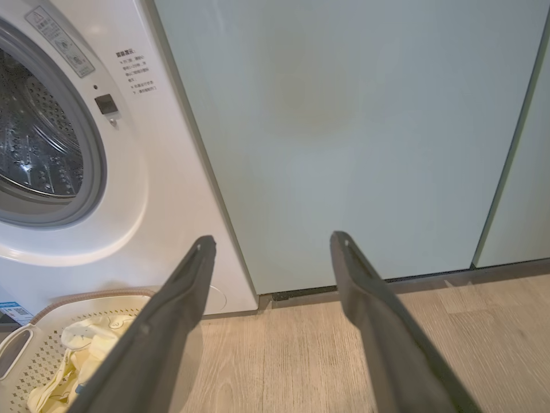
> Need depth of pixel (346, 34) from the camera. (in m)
0.292 m
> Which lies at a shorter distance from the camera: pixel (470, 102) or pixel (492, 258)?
pixel (470, 102)
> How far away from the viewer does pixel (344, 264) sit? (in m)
0.086 m
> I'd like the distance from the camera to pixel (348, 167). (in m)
0.388 m
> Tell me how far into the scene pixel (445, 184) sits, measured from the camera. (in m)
0.411 m
